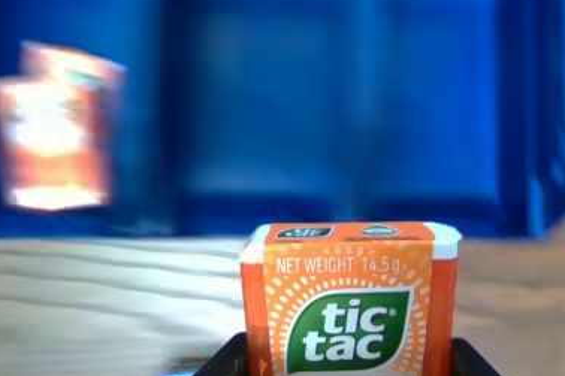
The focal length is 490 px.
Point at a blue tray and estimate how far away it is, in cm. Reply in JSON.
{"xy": [396, 132], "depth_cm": 29.4}
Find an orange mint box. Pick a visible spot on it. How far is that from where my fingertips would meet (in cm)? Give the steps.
Where the fingertips would meet: at (342, 367), depth ≈ 9.6 cm
Orange mint box: at (349, 284), depth ≈ 8.3 cm
Forward = object depth - fingertip depth = 8.3 - 9.6 = -1.3 cm
Right of the fingertips ≈ 0.1 cm
Down from the fingertips ≈ -1.9 cm
Total distance = sqrt(forward^2 + right^2 + down^2) = sqrt((-1.3)^2 + 0.1^2 + (-1.9)^2) = 2.3 cm
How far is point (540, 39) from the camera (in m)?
0.242
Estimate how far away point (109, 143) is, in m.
0.249
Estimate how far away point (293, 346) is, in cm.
8.4
